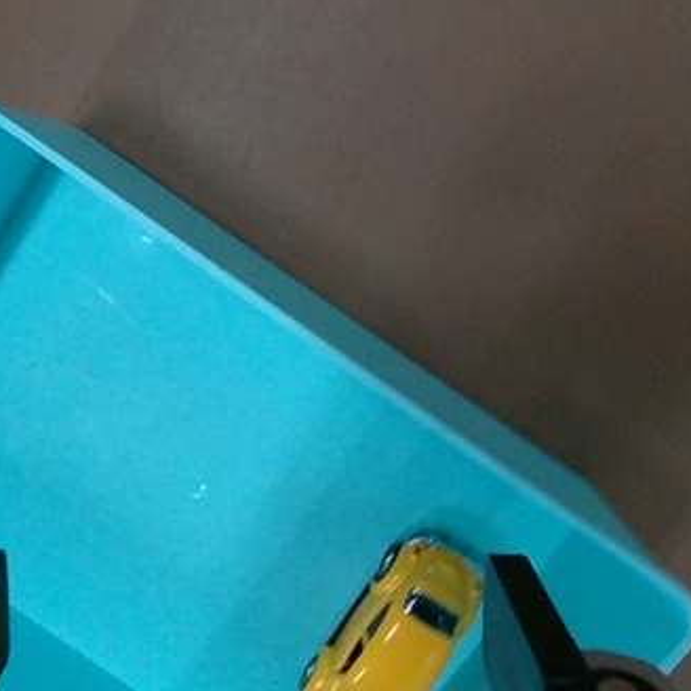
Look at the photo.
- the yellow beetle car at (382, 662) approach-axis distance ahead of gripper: 15.1 cm.
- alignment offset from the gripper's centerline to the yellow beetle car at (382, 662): Right: 4.2 cm, down: 11.2 cm.
